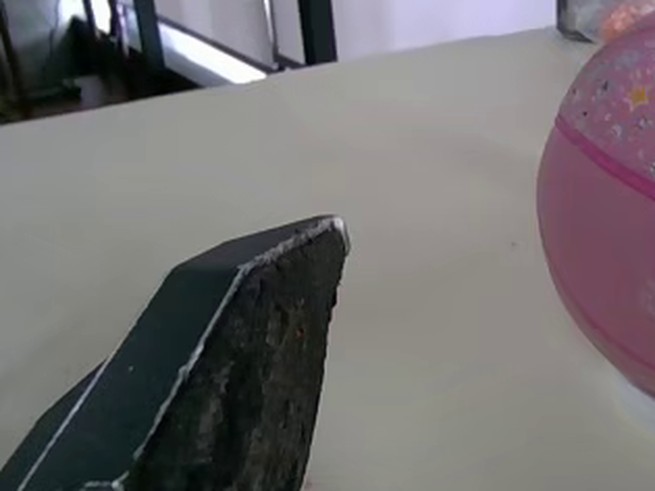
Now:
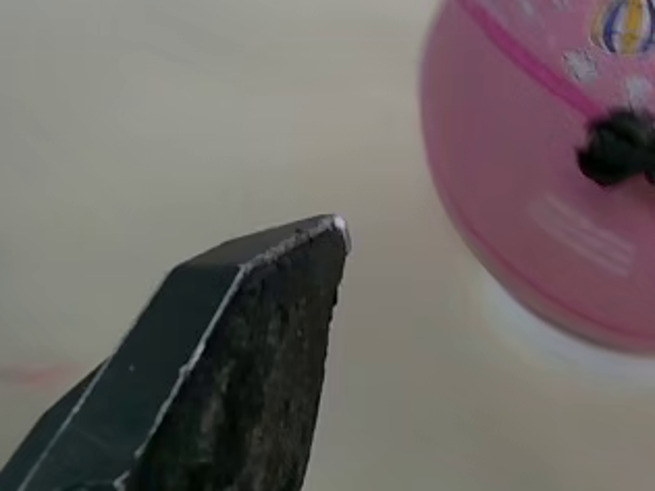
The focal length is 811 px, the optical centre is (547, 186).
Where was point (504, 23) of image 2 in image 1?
[602, 143]
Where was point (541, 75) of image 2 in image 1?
[635, 181]
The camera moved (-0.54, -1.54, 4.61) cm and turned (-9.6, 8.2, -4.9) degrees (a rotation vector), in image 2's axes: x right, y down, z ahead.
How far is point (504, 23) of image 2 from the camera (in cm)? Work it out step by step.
Same point in image 1: (602, 143)
Lens distortion: small
Corrected for the turn = (602, 143) rotated by (9.6, -8.2, 4.9) degrees = (495, 4)
Parallax in y = 4 − 23 = -19 px
Pixels from centre = 4 − 186 = -182 px
Depth = (focal length × move down − pixels from centre × move ahead) / parallax = (811 × (-1.54) − (-182) × 4.61) / (-19) = (-1248.94 − (-839.02)) / (-19) = -409.92 / (-19) = 21.6 cm
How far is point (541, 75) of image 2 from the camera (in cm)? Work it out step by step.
Same point in image 1: (635, 181)
Lens distortion: small
Corrected for the turn = (635, 181) rotated by (9.6, -8.2, 4.9) degrees = (525, 47)
Parallax in y = 47 − 75 = -28 px
Pixels from centre = 47 − 186 = -139 px
Depth = (focal length × move down − pixels from centre × move ahead) / parallax = (811 × (-1.54) − (-139) × 4.61) / (-28) = (-1248.94 − (-640.79)) / (-28) = -608.15 / (-28) = 21.7 cm
